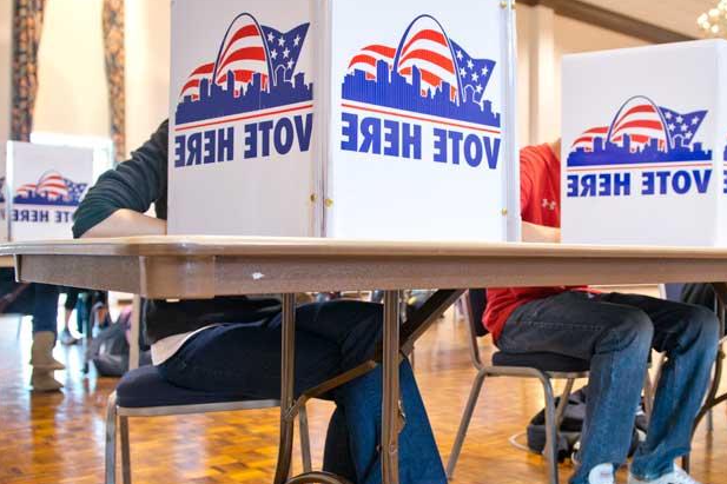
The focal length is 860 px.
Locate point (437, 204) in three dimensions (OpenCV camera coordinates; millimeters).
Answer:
(92, -46, 1055)

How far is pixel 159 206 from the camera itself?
4.72ft

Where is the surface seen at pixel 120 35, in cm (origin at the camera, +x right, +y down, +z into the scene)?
(-200, -170, 738)

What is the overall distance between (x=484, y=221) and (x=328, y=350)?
0.36 m

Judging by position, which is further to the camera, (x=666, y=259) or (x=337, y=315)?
(x=337, y=315)

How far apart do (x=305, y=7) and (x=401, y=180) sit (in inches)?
8.9

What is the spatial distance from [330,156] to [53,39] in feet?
22.7

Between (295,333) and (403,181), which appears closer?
(403,181)

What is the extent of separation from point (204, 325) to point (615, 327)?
766 mm

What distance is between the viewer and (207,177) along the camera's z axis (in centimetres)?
114

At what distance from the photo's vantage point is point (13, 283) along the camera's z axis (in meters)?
3.76

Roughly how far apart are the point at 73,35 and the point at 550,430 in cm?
651

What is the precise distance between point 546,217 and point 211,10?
1.03m

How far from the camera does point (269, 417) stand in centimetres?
278

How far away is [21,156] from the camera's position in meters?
3.39

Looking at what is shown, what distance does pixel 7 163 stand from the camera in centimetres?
335

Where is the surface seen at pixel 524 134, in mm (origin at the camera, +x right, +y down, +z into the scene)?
(1778, -1180, 9401)

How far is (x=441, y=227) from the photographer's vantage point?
1056 mm

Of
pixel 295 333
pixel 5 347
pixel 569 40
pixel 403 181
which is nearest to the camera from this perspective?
pixel 403 181

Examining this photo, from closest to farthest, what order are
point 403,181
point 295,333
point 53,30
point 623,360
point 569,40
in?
point 403,181 → point 295,333 → point 623,360 → point 53,30 → point 569,40

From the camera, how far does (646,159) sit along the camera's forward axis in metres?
1.59

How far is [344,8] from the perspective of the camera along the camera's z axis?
3.23ft

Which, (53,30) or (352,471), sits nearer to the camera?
(352,471)
